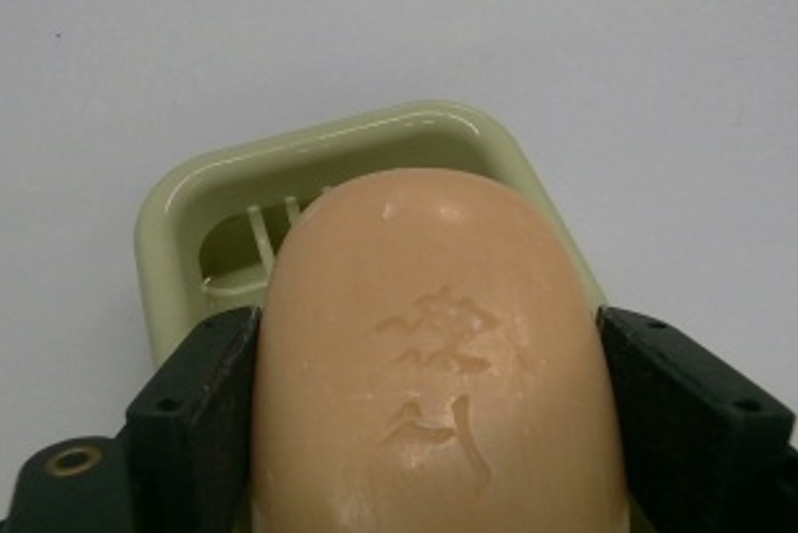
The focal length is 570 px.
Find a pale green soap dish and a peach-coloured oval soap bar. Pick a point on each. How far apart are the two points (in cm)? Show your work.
Pale green soap dish: pixel (227, 203), depth ≈ 12.6 cm
Peach-coloured oval soap bar: pixel (439, 489), depth ≈ 6.9 cm
Gap across the image ≈ 6.0 cm
Depth gap = 12.6 - 6.9 = 5.7 cm
Straight-line distance = √(gap across the image² + depth gap²) = √(6.0² + 5.7²) = 8.3 cm
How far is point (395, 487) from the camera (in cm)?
6.9
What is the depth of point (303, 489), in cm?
7.2
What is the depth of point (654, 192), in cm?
15.8
